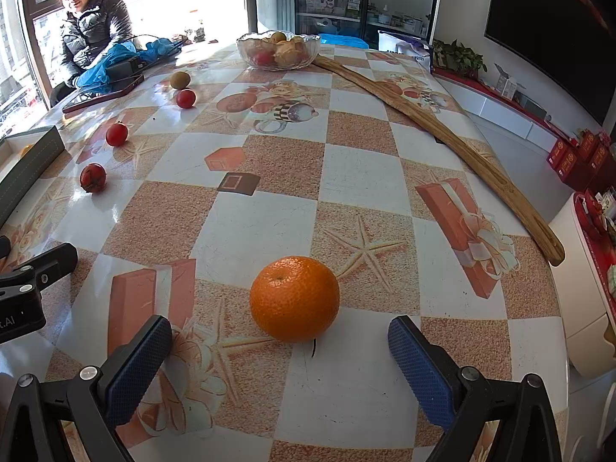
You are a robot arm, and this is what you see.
(1) how far between the long curved wooden strip at pixel (446, 139) and the loose round orange mandarin at pixel (294, 298)
(a) 8.5 inches
(b) 4.3 inches
Solution: (a)
(2) From the camera, how far is the loose round orange mandarin?
(a) 6.7 inches
(b) 3.6 inches
(c) 1.9 inches
Solution: (b)
(3) Can the hand, opened 0.68 inches, get around the loose round orange mandarin?
(a) Yes
(b) No
Solution: (b)
(4) What's the range from the camera to the long curved wooden strip?
(a) 5.1 inches
(b) 7.6 inches
Solution: (b)
